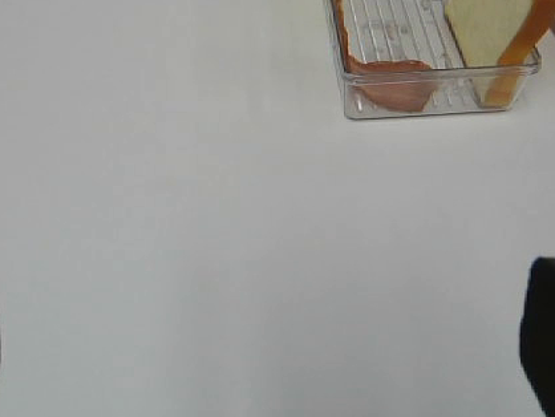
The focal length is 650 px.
Input: The surface at (x=98, y=400): more than 10 cm from the lens or not? True or false?
Output: true
Input: Would the surface at (x=31, y=203) be farther from the viewpoint than the surface at (x=355, y=409)? True or false?
Output: true
Input: Along the viewing direction, how far away is the surface at (x=298, y=218) (centimetres)?
Output: 42.6
